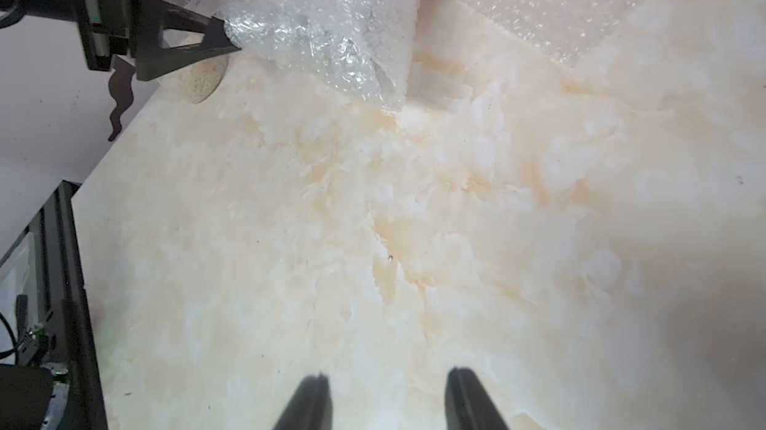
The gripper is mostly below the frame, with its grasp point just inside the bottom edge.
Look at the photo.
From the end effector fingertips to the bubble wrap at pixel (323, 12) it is 232 mm.
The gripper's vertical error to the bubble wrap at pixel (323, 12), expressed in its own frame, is 51 mm up.
